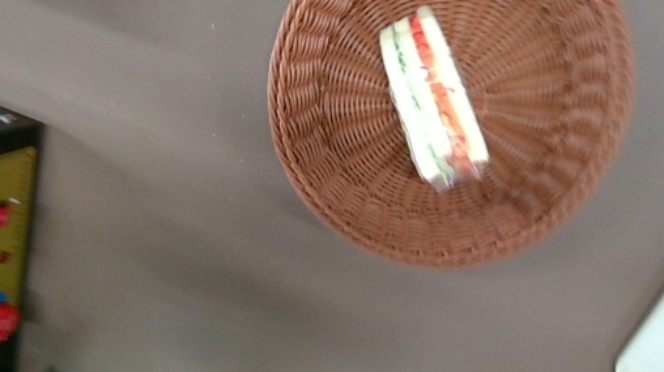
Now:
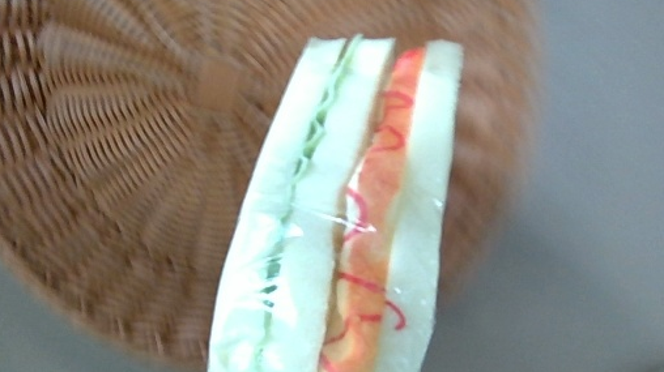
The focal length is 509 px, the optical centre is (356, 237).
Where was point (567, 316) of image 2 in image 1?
out of view
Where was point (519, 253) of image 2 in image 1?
[634, 137]
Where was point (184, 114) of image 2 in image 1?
hidden
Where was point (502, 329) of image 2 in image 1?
[635, 186]
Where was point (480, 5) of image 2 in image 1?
[589, 10]
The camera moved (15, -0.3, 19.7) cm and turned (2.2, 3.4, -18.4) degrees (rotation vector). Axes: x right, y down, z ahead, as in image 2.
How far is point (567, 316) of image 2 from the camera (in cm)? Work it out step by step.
Same point in image 1: out of view, so can't triangulate
Estimated depth ≈ 28.6 cm
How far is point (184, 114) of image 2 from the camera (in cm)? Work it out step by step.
Same point in image 1: hidden, so can't triangulate
Estimated depth ≈ 27.4 cm
